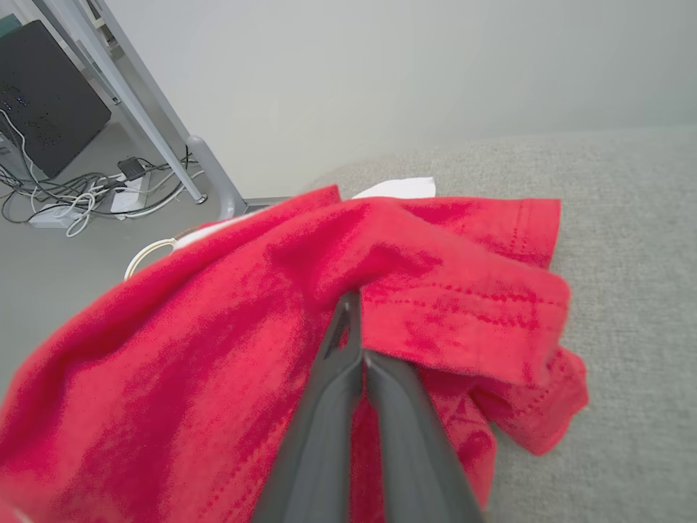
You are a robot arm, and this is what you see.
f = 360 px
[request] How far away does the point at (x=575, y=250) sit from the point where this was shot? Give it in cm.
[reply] It's roughly 16.8 centimeters from the lens.
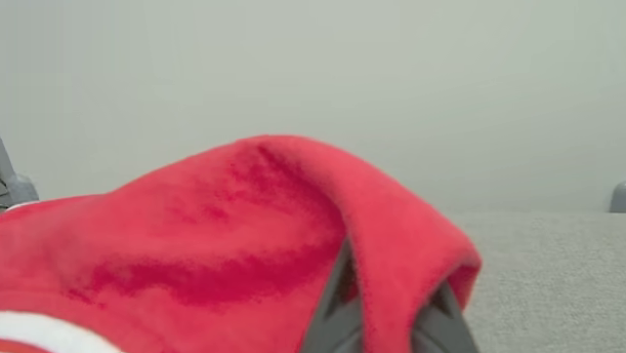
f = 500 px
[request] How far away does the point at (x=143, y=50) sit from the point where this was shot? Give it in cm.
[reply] It's roughly 75.2 centimeters from the lens.
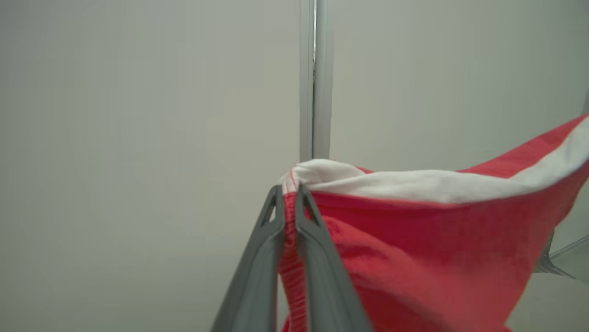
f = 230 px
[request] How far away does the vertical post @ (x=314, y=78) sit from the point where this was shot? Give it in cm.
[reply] It's roughly 47.6 centimeters from the lens.
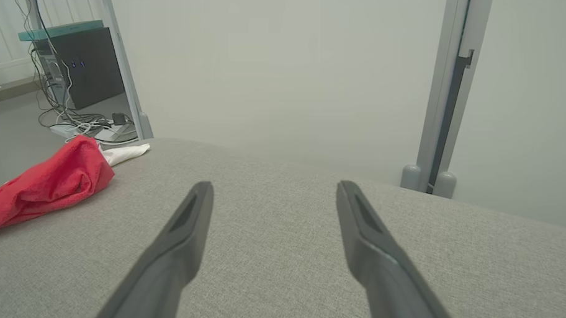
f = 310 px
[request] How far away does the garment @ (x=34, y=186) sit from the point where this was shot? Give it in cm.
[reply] It's roughly 37.0 centimeters from the lens.
